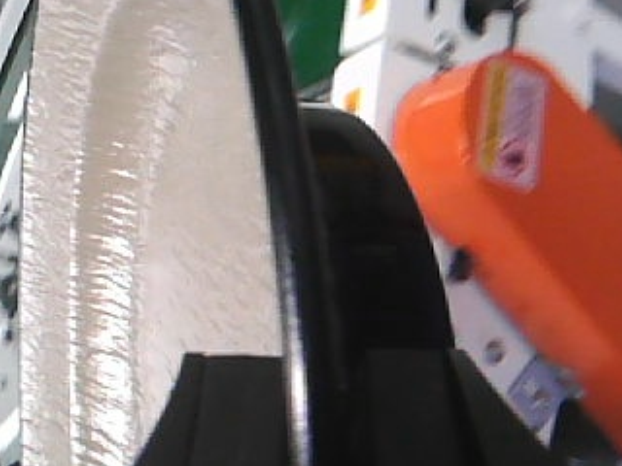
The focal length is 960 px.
Question: I'd like to know the distance between the point at <564, 309> and the point at <494, 441>.
1) 59.4 centimeters 2) 12.7 centimeters 3) 5.9 centimeters 4) 27.5 centimeters
Answer: 1

Question: The point at <356, 152> is how far from the camera?
1) 9.3 centimeters 2) 14.4 centimeters
Answer: 2

Question: I need to know which is nearer the camera, the point at <41, 344> or the point at <613, 358>.
1) the point at <41, 344> 2) the point at <613, 358>
Answer: 1

Question: I want to know how far the point at <216, 377> is from the camera.
1) 19.8 centimeters 2) 10.7 centimeters
Answer: 2

Question: In terms of depth, which comes first from the camera: the point at <494, 441> or the point at <564, 309>?
1) the point at <494, 441> 2) the point at <564, 309>
Answer: 1

Question: Guess how far the point at <45, 307> is from the lens.
1) 18.4 centimeters 2) 26.7 centimeters
Answer: 2

